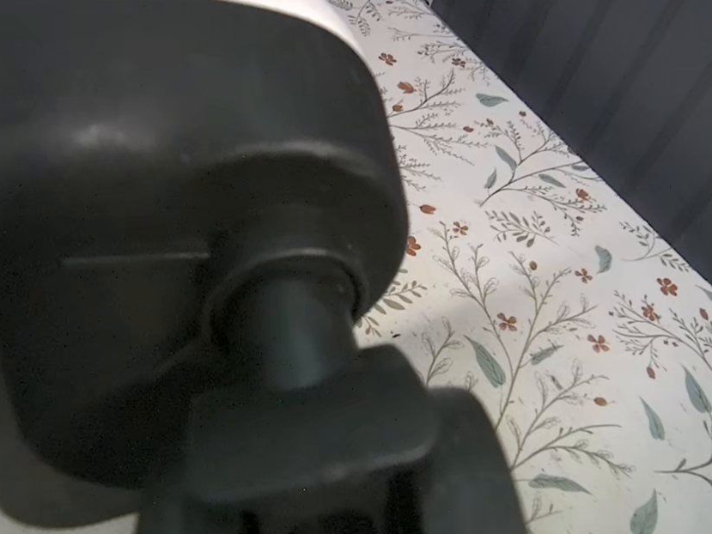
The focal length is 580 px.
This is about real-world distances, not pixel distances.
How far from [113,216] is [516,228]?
14.94 inches

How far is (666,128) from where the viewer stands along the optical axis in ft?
1.673

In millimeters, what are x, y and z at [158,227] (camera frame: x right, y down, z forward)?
(-28, -5, 81)

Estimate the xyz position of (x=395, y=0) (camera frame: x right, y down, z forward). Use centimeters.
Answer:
(4.0, -25.6, 60.3)

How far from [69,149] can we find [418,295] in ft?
0.983

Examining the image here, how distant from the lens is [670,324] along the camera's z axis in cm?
40.2

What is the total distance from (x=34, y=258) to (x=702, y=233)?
0.548 m

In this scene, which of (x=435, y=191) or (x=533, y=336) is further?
(x=435, y=191)

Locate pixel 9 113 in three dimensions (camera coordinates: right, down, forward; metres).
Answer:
(-0.044, -0.018, 0.073)

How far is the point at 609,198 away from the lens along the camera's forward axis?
47.6 cm

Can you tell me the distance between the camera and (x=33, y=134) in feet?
0.240

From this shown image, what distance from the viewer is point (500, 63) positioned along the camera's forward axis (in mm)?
642

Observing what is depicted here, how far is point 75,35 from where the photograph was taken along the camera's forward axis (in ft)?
0.262

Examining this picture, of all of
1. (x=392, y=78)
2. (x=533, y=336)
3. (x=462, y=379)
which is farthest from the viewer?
(x=392, y=78)

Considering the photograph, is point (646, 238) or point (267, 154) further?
point (646, 238)

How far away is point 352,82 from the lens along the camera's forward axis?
0.096 m

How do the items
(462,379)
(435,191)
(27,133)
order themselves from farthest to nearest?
1. (435,191)
2. (462,379)
3. (27,133)

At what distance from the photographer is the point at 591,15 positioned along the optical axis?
0.541 meters

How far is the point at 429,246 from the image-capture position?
392 mm

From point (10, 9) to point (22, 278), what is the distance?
0.035 metres

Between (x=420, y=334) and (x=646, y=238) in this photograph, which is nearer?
(x=420, y=334)

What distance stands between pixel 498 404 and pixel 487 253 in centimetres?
11.0

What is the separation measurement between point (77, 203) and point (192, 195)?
0.049ft
